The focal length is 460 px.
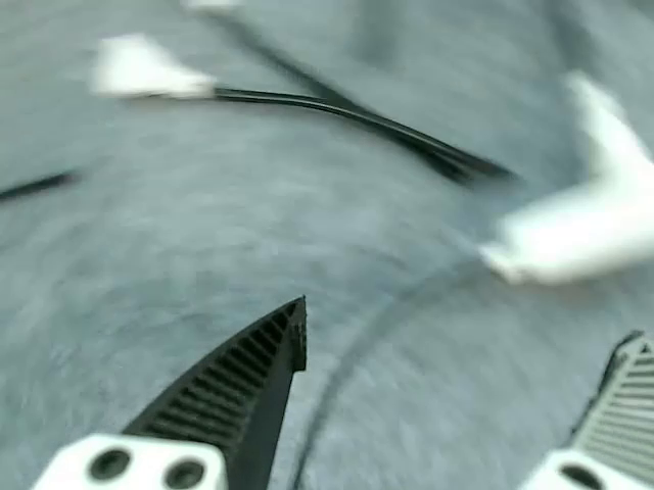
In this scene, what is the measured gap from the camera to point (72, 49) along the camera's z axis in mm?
206

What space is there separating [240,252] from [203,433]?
4.58 inches

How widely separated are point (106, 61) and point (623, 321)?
234 millimetres

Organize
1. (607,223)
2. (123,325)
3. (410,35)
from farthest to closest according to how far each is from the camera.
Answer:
1. (123,325)
2. (410,35)
3. (607,223)

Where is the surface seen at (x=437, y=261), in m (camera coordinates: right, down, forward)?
(0.043, 0.007, 0.180)

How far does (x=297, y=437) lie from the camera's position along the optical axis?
0.639ft

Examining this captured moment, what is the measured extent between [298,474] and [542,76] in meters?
0.18

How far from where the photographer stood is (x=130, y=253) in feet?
0.67

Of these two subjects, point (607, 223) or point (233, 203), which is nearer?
point (607, 223)

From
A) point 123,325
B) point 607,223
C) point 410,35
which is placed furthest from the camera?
point 123,325

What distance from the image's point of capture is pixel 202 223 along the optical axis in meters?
0.20

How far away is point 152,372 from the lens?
0.669 feet

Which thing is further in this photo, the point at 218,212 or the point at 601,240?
the point at 218,212

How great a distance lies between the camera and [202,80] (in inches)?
7.41

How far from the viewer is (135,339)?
205 mm

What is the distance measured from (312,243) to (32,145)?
13.8cm

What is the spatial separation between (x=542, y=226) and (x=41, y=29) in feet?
0.76

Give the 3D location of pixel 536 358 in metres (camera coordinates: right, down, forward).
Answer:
(0.080, 0.043, 0.176)

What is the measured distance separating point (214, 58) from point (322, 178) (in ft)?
0.23

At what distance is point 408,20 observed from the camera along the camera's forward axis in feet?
0.59

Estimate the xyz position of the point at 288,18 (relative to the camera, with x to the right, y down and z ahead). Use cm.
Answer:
(-1.5, -9.2, 18.8)

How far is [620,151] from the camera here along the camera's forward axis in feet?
0.55

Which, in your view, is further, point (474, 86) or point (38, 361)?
point (38, 361)
